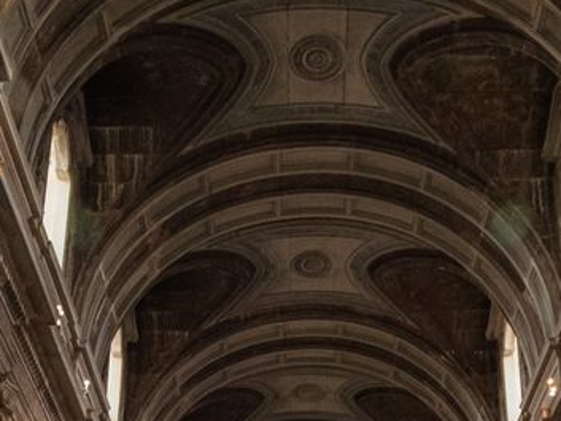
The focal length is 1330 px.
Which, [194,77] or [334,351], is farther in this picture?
[334,351]

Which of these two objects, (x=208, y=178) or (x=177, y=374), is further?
(x=177, y=374)

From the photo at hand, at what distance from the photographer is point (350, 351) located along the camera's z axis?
3035 cm

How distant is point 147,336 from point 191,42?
9564 millimetres

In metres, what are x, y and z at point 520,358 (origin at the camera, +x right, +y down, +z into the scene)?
(4.59, 2.83, 25.58)

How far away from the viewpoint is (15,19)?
630 inches

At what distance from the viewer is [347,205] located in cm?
2487

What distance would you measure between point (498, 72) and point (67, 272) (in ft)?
24.7

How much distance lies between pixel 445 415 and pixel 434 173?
367 inches

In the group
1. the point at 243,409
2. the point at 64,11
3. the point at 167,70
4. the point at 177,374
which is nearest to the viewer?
the point at 64,11

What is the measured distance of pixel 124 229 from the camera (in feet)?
73.9

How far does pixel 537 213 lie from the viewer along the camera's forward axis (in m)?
22.0

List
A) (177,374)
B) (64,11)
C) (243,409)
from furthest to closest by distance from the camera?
(243,409), (177,374), (64,11)

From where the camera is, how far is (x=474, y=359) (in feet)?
91.6

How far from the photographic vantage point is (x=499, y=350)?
2750 centimetres

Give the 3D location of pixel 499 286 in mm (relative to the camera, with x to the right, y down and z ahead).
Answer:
(3971, 1382, 24188)

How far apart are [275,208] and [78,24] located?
26.9 ft

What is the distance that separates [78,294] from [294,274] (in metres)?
7.27

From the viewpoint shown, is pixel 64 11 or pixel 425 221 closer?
pixel 64 11

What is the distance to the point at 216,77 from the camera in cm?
2111

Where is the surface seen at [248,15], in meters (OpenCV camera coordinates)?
(-0.48, -2.96, 20.13)

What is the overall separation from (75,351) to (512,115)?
7.86 metres

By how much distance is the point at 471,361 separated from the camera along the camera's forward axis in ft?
91.6
